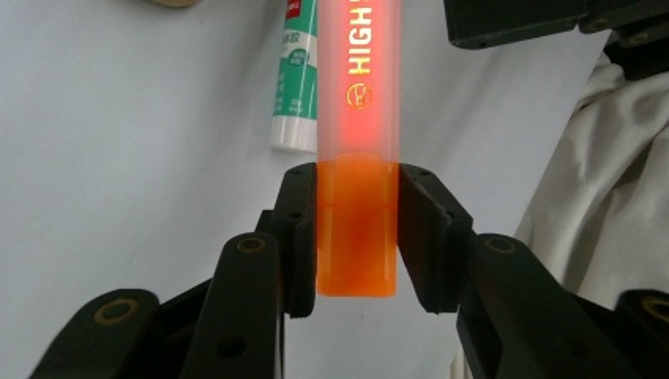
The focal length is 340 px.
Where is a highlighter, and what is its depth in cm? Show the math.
Location: (358, 22)
Edges: (319, 148), (398, 148)
Size in pixels = 398 − 319 = 79 px
Physical size ≈ 2.3 cm
Distance = focal length × physical size ÷ size in pixels = 340 × 2.3 ÷ 79 = 9.9 cm
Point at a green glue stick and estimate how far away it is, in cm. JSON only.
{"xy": [294, 120], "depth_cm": 14.8}
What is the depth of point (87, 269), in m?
0.15
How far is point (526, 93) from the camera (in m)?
0.22
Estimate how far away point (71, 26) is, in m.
0.14
